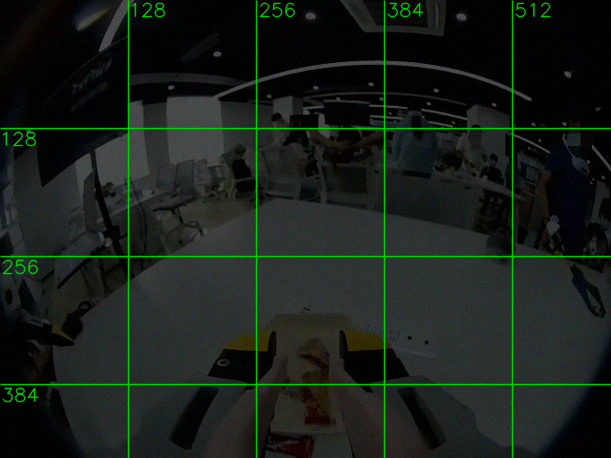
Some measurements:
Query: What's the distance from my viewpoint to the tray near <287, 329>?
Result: Approx. 30.6 cm.
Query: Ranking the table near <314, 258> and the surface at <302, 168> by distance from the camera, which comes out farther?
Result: The surface at <302, 168>.
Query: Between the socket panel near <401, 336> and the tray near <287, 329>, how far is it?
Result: Approx. 19.7 cm.
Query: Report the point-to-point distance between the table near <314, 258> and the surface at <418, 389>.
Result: Approx. 47.8 cm.
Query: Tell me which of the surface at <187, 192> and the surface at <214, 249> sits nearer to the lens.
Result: The surface at <214, 249>.
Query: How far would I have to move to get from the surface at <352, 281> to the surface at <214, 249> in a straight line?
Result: Approx. 41.6 cm.
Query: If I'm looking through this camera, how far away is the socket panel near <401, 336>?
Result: Approx. 29.2 cm.
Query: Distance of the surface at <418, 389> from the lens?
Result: Approx. 4.7 cm.
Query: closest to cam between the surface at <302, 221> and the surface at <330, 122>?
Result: The surface at <302, 221>.
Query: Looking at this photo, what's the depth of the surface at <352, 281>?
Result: Approx. 43.5 cm.
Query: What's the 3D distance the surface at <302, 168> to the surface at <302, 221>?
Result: Approx. 135.1 cm.
